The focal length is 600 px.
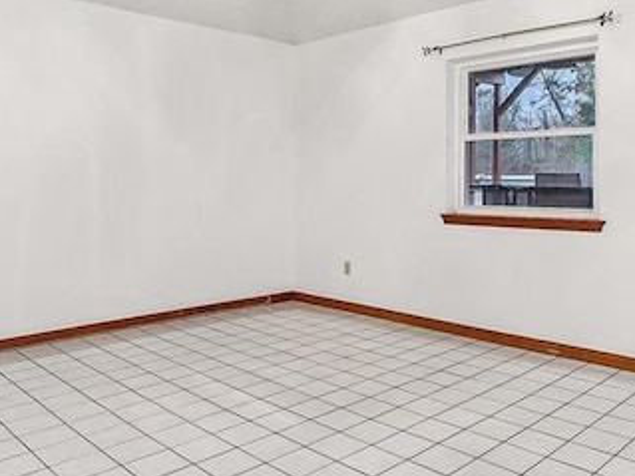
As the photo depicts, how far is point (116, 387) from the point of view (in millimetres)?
3310

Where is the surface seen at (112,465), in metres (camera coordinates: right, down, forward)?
(-0.75, 0.85, 2.43)

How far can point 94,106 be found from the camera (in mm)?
4304

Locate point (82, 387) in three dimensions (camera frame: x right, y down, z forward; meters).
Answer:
(-1.19, 0.76, 3.32)

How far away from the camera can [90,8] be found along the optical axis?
4215mm

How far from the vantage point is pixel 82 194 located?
4.30 meters

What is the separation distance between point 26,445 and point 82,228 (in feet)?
6.43

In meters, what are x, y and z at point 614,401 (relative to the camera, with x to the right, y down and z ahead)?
(1.45, 0.79, 2.86)

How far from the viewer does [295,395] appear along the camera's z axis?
10.2 feet

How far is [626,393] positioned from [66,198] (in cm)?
362

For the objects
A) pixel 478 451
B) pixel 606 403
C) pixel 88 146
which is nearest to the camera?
pixel 478 451

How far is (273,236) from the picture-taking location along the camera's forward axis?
5.36m

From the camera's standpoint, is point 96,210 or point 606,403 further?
point 96,210

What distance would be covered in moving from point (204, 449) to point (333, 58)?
343 centimetres

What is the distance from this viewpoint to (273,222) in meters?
5.35

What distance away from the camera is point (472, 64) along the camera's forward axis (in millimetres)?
4089

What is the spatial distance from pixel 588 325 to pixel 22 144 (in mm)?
3669

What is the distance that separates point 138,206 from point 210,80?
115cm

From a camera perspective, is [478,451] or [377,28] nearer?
[478,451]

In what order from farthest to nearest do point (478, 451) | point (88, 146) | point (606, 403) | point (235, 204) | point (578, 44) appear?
point (235, 204) → point (88, 146) → point (578, 44) → point (606, 403) → point (478, 451)

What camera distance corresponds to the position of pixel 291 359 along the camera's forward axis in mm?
3740

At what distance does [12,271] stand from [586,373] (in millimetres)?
3527

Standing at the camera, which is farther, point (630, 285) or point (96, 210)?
point (96, 210)
